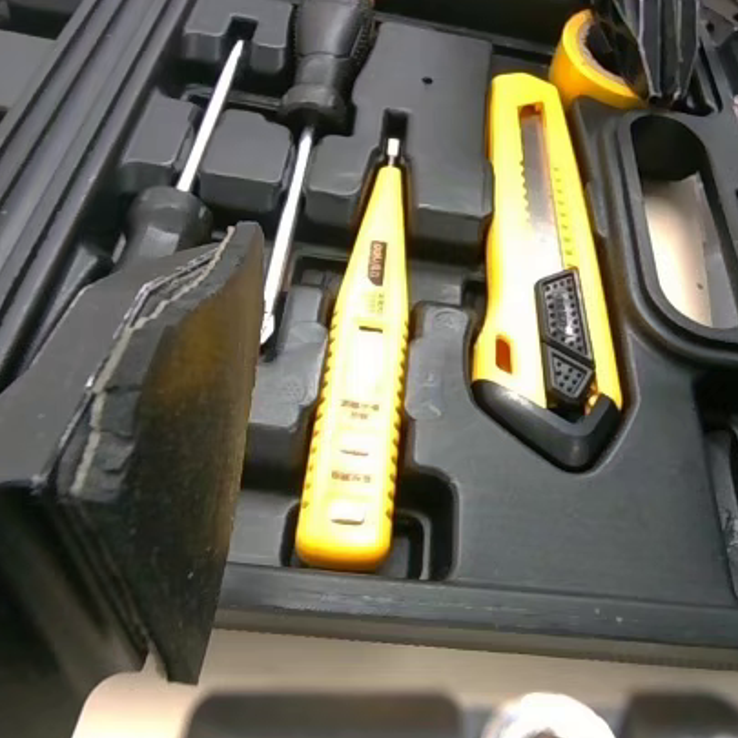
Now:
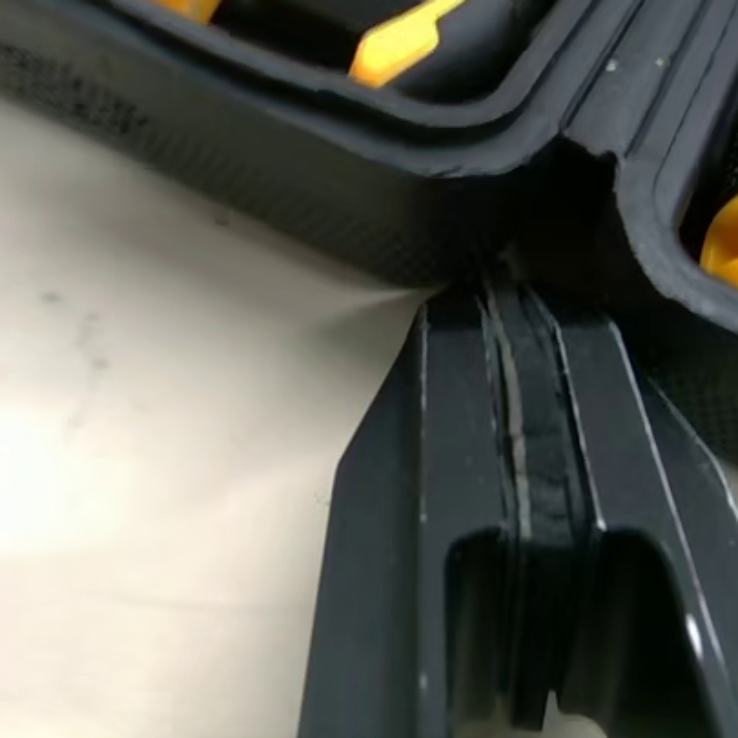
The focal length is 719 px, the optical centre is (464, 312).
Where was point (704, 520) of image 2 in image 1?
on the gripper
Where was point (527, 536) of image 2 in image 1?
out of view
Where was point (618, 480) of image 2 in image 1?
out of view
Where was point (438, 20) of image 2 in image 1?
out of view
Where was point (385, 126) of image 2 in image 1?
out of view
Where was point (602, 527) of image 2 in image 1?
out of view
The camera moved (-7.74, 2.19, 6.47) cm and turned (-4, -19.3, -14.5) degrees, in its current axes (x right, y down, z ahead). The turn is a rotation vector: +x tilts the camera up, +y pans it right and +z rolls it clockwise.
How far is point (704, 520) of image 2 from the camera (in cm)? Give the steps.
In image 1: it moves with the camera, so can't triangulate
Depth by eye ≈ 5.7 cm
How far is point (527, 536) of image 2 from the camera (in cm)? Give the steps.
In image 1: out of view, so can't triangulate
Depth by eye ≈ 5.5 cm
